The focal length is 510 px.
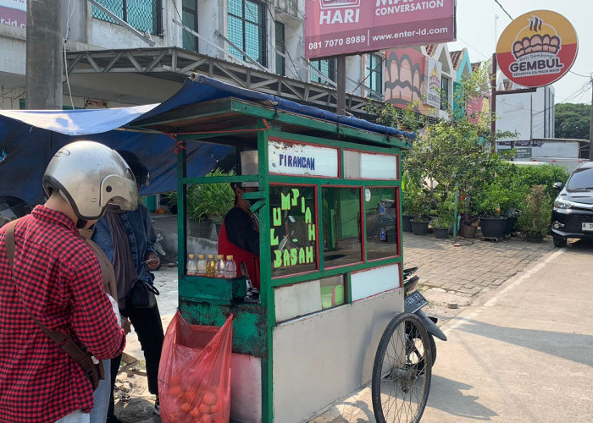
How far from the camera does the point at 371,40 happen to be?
7867mm

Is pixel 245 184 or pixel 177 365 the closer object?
pixel 177 365

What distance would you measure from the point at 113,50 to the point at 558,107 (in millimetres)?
71374

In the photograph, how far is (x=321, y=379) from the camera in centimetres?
311

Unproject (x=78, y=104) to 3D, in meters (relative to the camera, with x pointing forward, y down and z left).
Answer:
(11.12, -2.33, 4.74)

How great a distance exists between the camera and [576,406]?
404 centimetres

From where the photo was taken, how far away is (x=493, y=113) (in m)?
13.4

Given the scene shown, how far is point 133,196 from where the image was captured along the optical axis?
2242 mm

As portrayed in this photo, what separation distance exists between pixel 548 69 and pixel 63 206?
1494 centimetres

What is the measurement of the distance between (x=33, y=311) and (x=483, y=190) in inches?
469

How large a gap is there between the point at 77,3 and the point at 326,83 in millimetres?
9756

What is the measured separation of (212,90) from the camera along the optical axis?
8.31 ft

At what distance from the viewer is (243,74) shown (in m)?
10.8

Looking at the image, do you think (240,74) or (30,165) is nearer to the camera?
(30,165)

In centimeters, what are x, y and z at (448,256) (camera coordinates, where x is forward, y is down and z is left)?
(1038, 92, -308)

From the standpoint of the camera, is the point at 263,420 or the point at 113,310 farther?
the point at 263,420

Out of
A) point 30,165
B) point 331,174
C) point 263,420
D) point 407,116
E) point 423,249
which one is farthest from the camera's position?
point 407,116

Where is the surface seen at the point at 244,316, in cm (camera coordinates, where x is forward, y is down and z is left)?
(290, 60, 29)

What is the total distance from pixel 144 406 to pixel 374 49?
6.03 metres

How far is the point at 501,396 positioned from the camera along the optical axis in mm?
4262

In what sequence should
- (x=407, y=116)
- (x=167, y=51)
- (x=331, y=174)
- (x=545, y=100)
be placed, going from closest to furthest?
1. (x=331, y=174)
2. (x=167, y=51)
3. (x=407, y=116)
4. (x=545, y=100)

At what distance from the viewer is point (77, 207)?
1.96 m

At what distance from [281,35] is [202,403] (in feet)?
50.9
